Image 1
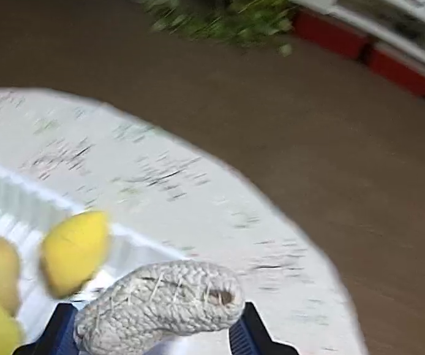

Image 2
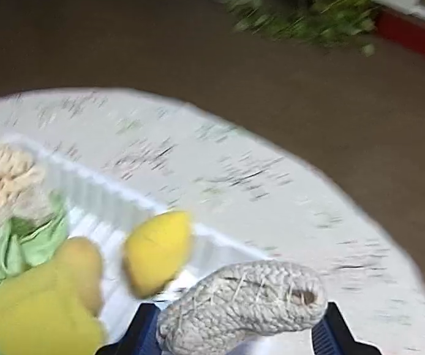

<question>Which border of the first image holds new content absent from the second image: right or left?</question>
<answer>right</answer>
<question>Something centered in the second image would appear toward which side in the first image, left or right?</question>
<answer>left</answer>
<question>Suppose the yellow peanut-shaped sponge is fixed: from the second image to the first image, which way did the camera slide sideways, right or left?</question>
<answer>right</answer>
